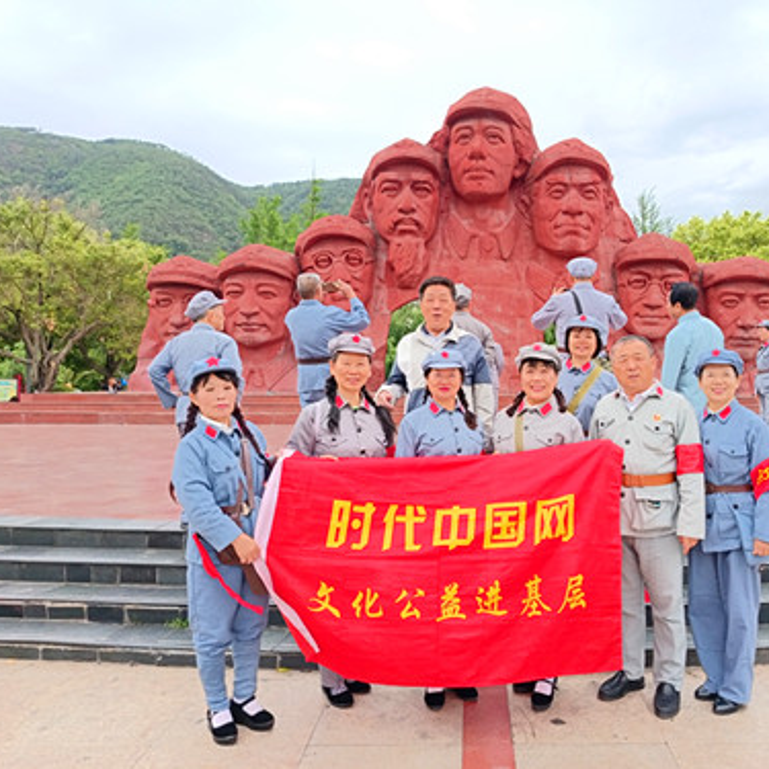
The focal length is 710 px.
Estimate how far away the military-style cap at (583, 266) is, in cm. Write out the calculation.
Edge pixels: (566, 268), (597, 268)
Actual span ≈ 22.2 cm
Span in the image = 597 - 566 = 31 px
Distance from the camera = focal length · actual span / span in the image = 710 · 22.2 / 31 = 508.5 cm
